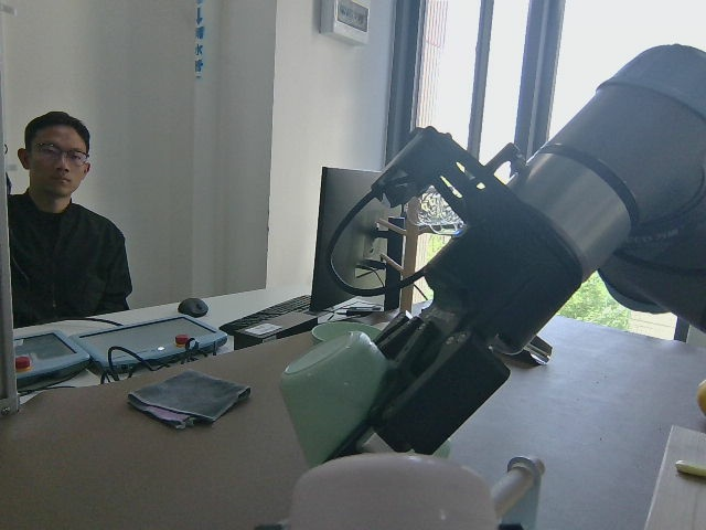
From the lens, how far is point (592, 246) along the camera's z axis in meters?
0.279

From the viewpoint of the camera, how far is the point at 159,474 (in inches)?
21.57

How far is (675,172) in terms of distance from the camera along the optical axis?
288 mm

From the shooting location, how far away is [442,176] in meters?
0.290

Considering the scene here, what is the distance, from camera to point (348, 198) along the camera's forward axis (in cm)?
118.4

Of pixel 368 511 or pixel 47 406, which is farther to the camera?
pixel 47 406

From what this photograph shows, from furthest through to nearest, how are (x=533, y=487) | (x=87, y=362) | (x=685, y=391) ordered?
(x=87, y=362)
(x=685, y=391)
(x=533, y=487)

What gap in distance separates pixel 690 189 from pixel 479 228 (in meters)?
0.125

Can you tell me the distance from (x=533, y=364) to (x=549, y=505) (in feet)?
1.441

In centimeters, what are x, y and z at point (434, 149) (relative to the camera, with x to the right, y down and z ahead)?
(4.5, -6.6, 28.7)

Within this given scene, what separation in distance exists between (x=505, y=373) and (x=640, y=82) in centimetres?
18.7

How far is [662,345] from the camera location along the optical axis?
44.24 inches

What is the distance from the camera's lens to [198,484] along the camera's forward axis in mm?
537

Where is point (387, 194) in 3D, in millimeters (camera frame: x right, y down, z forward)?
(21, -44, 312)

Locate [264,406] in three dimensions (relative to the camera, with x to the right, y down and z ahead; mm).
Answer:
(-125, 195, 721)

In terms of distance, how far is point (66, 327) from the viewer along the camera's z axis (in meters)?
1.320

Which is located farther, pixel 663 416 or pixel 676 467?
pixel 663 416

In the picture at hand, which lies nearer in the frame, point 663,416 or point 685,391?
point 663,416

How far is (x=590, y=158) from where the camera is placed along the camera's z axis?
28.9cm

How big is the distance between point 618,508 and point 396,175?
46.2 cm

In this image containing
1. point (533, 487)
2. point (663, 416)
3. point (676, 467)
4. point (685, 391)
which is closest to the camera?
point (533, 487)

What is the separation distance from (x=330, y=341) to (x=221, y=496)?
0.994 ft

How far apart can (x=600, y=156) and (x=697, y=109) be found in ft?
0.194
